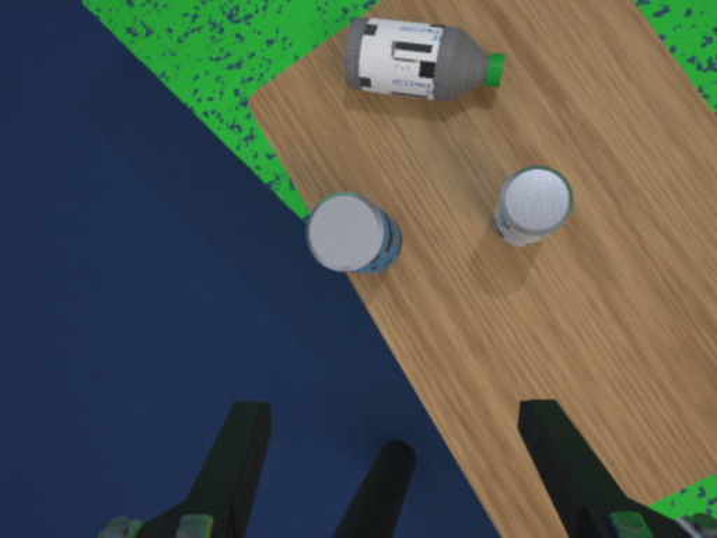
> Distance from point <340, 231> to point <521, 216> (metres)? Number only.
0.142
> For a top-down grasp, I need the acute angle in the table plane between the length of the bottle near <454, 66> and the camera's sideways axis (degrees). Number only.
12
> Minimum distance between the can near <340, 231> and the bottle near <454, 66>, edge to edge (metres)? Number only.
0.112
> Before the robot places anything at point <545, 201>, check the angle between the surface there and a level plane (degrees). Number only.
0
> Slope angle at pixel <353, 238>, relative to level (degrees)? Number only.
0
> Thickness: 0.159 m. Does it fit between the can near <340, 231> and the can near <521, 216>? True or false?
False.
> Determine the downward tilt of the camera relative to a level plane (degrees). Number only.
78
